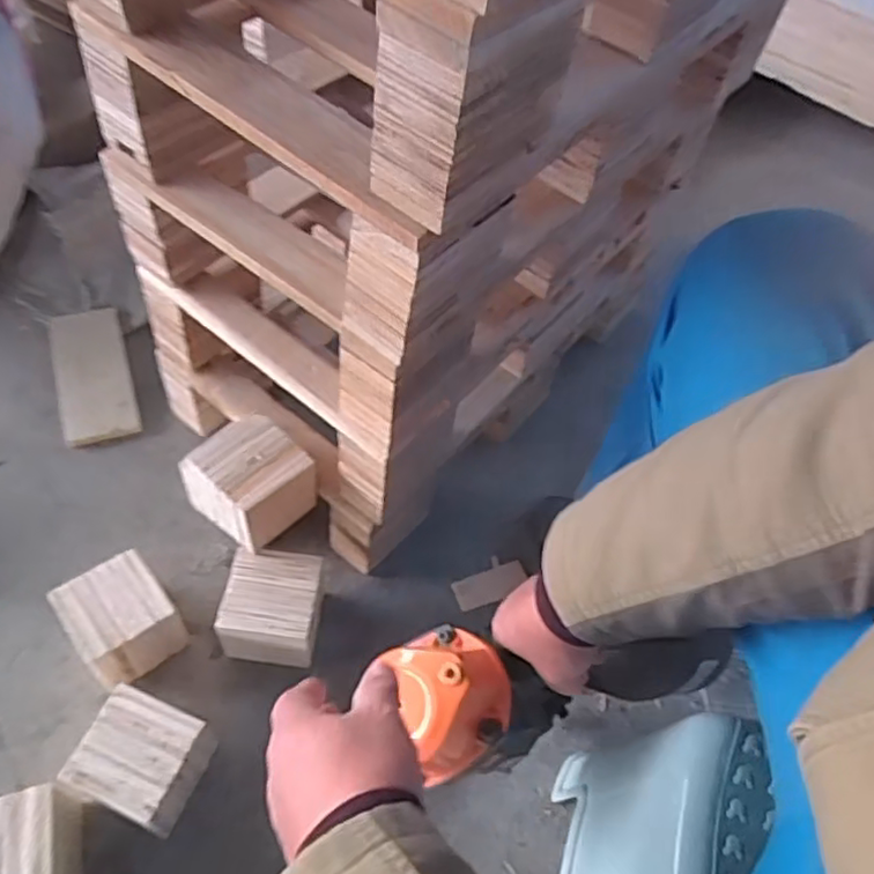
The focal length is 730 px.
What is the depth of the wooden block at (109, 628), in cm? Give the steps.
Edges: (92, 568), (149, 672)
True size ≈ 12.5 cm
Size in pixels = √((149 - 92)² + (672 - 568)²) = 119 px
Distance = focal length × true size / size in pixels = 730 × 12.5 / 119 = 76.7 cm
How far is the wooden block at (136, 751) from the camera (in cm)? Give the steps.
Edges: (85, 732), (195, 786)
True size ≈ 11.6 cm
Size in pixels = √((195 - 85)² + (786 - 732)²) = 123 px
Distance = focal length × true size / size in pixels = 730 × 11.6 / 123 = 68.8 cm
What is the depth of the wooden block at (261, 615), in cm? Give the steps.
Edges: (277, 551), (260, 662)
True size ≈ 12.3 cm
Size in pixels = √((277 - 260)² + (662 - 551)²) = 112 px
Distance = focal length × true size / size in pixels = 730 × 12.3 / 112 = 80.2 cm
